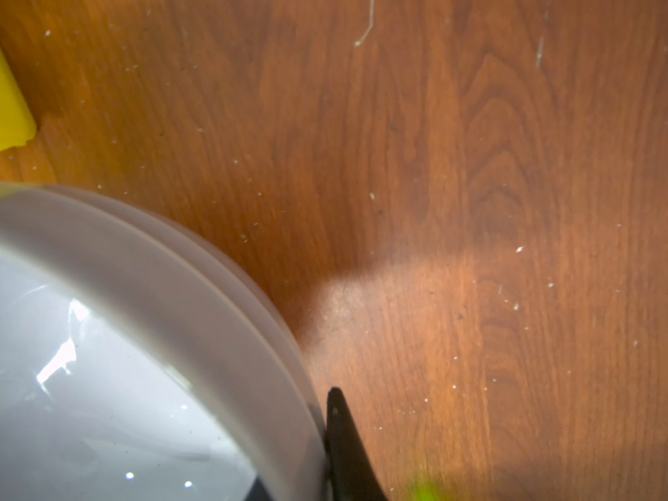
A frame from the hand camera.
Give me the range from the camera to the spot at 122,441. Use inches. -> 4.6 in.
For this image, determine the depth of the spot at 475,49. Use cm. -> 11.6 cm.
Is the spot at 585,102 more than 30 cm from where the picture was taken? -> No.
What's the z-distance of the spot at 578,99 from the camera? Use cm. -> 12.1 cm.
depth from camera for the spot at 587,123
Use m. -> 0.124 m.
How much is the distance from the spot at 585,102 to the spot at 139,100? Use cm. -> 19.1 cm.
